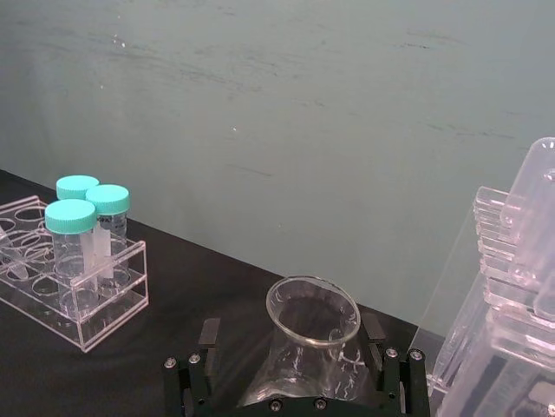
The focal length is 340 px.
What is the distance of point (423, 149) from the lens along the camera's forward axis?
633mm

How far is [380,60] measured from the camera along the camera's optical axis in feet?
1.98

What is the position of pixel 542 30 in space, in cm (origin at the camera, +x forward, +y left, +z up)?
(50.3, -39.4, 26.4)

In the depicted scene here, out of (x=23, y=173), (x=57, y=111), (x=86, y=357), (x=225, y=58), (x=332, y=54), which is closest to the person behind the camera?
(x=86, y=357)

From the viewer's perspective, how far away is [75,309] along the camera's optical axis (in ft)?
0.88

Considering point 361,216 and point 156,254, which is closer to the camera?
point 156,254

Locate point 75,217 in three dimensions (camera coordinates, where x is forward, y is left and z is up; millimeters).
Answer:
(250, 147, -6)

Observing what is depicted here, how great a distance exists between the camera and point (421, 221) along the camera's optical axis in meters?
0.69

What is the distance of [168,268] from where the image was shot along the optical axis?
1.328 ft

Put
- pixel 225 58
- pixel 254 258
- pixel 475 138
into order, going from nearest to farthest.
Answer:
pixel 475 138 → pixel 225 58 → pixel 254 258

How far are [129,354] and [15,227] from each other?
0.564 feet

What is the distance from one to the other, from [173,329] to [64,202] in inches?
5.93

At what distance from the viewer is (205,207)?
910mm

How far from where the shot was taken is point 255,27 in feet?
2.21

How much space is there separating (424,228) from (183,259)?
498 millimetres

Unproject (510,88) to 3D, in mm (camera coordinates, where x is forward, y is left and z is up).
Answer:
(540, -374, 194)

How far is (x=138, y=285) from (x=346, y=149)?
1.594 ft

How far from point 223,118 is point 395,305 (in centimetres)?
59.8

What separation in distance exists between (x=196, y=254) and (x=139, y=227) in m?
0.10

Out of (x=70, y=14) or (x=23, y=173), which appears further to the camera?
(x=23, y=173)

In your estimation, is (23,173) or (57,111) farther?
(23,173)

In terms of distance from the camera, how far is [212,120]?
0.80m

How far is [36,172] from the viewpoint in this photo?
1.16 metres
